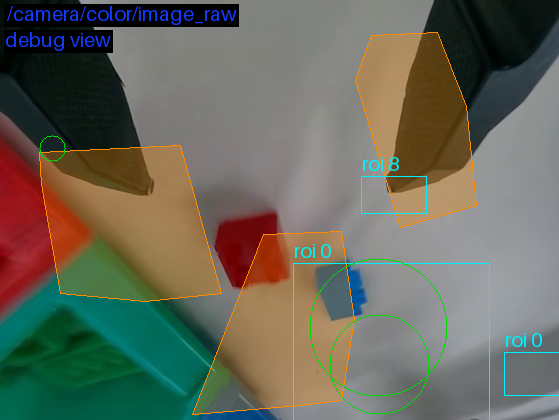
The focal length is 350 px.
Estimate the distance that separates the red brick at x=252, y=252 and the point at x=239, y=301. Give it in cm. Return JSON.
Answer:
{"value_cm": 6.5}
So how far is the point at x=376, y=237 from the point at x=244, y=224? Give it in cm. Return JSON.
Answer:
{"value_cm": 7.5}
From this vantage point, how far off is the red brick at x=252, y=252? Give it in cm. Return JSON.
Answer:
{"value_cm": 16.7}
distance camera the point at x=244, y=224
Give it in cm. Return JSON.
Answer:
{"value_cm": 17.3}
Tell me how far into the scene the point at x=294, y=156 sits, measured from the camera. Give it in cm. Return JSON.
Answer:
{"value_cm": 16.3}
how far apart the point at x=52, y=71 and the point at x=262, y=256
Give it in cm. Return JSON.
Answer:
{"value_cm": 11.9}
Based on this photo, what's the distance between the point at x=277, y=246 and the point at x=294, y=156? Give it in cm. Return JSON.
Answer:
{"value_cm": 4.4}
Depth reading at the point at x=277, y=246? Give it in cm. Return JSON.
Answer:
{"value_cm": 16.6}
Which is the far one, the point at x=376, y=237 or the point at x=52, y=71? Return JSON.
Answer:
{"value": "point at x=376, y=237"}
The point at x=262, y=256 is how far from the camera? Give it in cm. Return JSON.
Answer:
{"value_cm": 16.7}
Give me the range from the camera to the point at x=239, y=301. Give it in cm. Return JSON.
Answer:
{"value_cm": 21.9}
